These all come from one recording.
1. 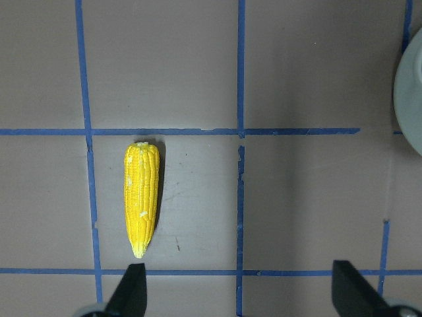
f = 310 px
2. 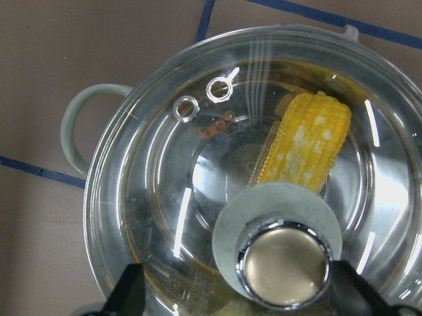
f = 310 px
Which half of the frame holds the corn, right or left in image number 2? right
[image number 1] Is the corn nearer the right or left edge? left
